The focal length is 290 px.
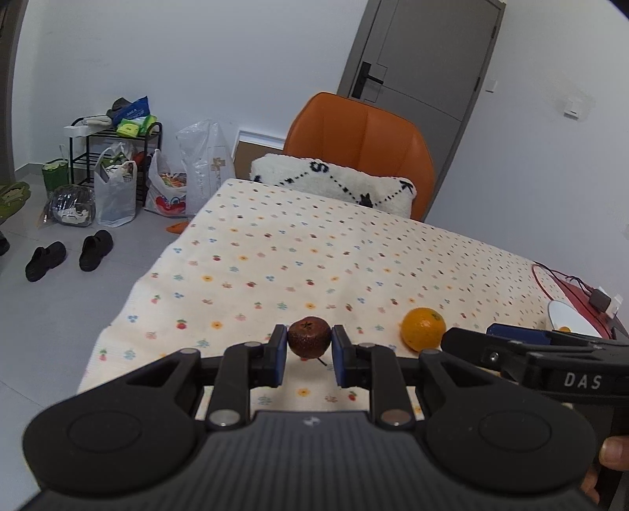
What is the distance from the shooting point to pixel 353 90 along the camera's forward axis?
59.08 inches

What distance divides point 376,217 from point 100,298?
3.722ft

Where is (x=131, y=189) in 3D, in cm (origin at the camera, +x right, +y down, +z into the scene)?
(-97.4, -39.5, 133.1)

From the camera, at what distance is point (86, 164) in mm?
1454

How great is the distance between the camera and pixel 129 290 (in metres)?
1.081

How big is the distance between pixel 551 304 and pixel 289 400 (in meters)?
0.388

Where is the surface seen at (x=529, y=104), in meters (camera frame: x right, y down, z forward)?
(1.158, -0.839, 1.047)

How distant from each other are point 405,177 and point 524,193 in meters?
0.796

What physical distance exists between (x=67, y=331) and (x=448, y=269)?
47.93 inches

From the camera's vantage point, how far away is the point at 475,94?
1480 mm

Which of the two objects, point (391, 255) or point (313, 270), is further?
point (391, 255)

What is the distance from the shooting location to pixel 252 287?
243mm

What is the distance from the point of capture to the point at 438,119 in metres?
1.609

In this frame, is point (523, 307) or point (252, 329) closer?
point (252, 329)

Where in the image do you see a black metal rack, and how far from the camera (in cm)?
(84, 159), 143.4 cm

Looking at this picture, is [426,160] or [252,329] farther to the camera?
[426,160]

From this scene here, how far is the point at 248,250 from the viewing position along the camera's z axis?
283mm

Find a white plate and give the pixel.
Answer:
(570, 315)

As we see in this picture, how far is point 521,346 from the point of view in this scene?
0.115m
